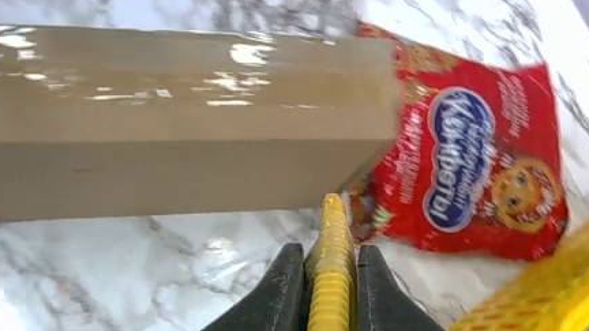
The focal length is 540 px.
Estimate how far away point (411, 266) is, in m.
0.50
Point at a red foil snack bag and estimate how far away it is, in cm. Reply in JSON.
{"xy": [466, 181], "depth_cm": 48.4}
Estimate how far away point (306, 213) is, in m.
0.48
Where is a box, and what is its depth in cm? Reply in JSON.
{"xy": [45, 121], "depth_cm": 26.1}
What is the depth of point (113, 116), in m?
0.27
